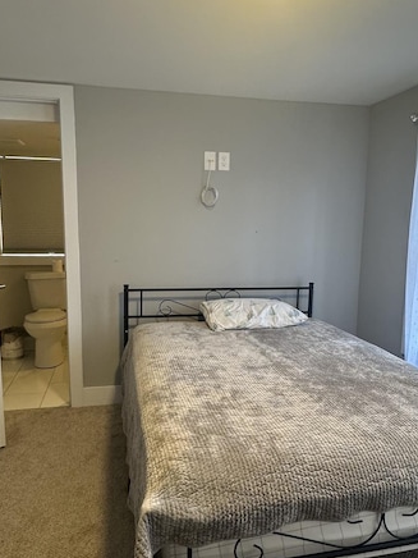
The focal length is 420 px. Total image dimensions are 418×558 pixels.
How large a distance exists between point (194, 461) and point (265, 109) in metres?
2.83

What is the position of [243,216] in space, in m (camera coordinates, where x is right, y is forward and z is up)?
(0.28, 3.37, 0.49)

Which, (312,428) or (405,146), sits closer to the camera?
(312,428)

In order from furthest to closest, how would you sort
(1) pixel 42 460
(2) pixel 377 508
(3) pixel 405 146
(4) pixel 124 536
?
(3) pixel 405 146, (1) pixel 42 460, (4) pixel 124 536, (2) pixel 377 508

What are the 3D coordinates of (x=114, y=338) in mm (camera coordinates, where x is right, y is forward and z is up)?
(-729, 3272, -460)

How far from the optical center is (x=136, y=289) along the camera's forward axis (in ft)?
10.6

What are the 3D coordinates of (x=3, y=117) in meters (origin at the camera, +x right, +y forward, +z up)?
(-1.44, 3.01, 1.13)

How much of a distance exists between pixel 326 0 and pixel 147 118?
5.24 ft

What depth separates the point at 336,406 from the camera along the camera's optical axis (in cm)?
166

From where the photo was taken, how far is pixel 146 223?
3.23m

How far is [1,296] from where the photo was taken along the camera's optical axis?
4.61 metres

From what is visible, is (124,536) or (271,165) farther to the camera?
(271,165)

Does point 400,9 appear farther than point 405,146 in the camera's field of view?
No

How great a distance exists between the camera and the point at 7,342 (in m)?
4.38

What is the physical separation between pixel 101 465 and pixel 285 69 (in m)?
2.68

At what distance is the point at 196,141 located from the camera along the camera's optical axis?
3230 mm

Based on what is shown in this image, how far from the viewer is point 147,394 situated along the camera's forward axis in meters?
1.79

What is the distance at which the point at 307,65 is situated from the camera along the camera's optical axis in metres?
2.65

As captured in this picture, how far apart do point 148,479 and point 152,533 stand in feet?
0.48

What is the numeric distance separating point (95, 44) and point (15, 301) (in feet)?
10.3

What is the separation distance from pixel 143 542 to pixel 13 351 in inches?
149

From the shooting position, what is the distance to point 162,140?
3186mm

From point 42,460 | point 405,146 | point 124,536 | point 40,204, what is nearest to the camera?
point 124,536
